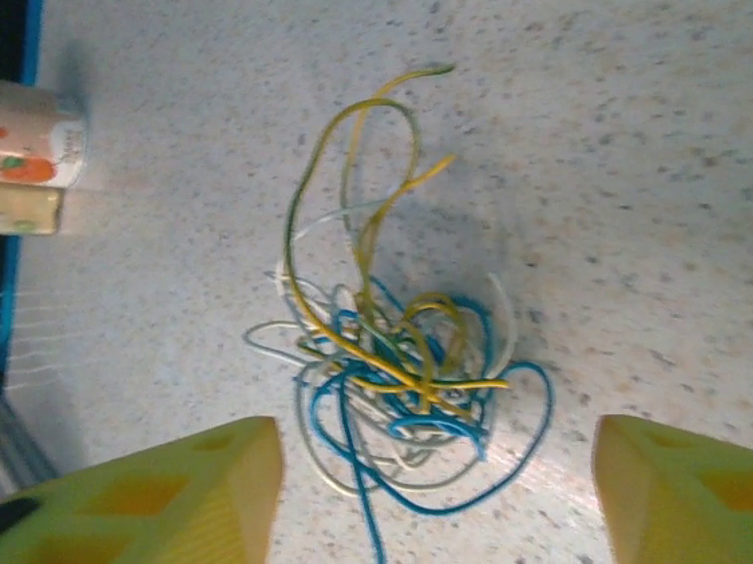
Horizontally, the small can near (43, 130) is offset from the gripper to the left.
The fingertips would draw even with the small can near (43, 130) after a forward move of 297 mm.
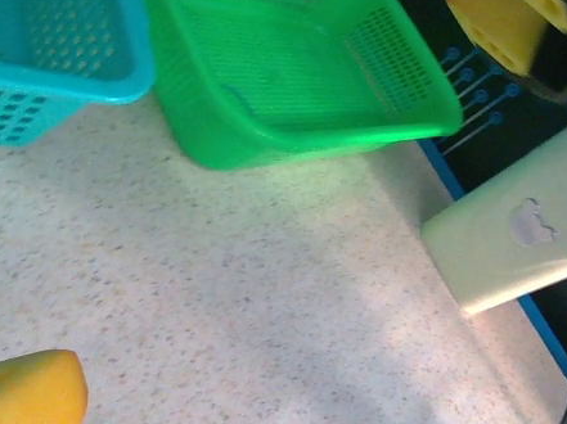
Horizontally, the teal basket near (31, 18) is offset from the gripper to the left.
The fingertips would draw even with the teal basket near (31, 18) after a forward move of 300 mm.
